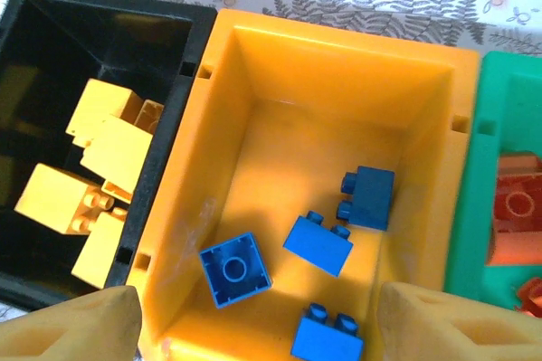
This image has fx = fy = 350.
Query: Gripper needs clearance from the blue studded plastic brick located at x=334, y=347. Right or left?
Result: left
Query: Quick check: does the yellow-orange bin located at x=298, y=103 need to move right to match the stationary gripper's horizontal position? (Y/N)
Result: N
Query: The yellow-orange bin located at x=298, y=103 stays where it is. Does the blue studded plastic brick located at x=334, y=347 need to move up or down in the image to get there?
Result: up
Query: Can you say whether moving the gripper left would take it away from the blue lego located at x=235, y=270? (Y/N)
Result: N
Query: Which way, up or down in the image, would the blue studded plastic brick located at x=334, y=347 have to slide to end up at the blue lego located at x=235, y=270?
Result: up
